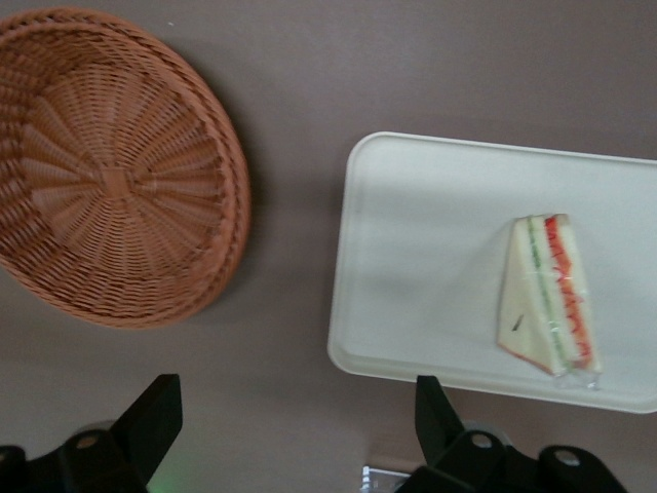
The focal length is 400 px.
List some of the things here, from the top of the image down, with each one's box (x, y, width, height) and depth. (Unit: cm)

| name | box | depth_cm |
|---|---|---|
| brown wicker basket | [0, 8, 249, 320] | 40.8 |
| white plastic tray | [328, 132, 329, 281] | 39.7 |

